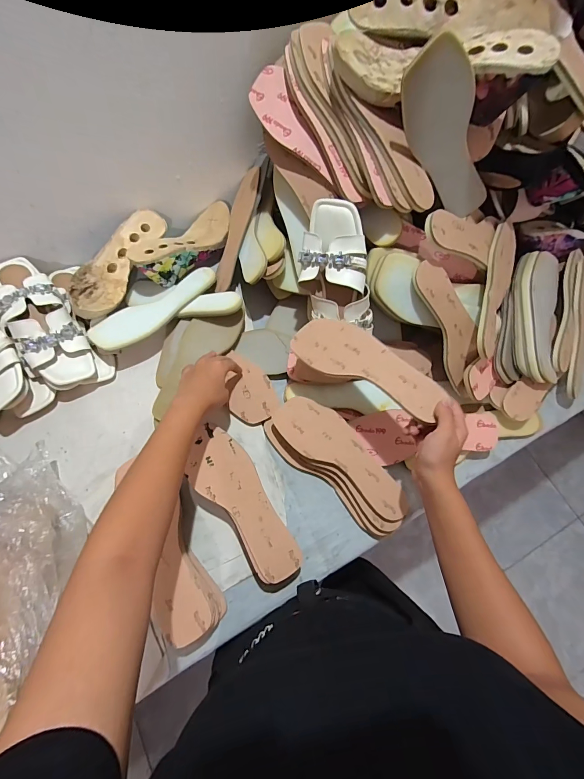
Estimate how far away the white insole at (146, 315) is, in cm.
60.6
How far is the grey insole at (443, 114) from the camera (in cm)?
45.9
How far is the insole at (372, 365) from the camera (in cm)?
47.8
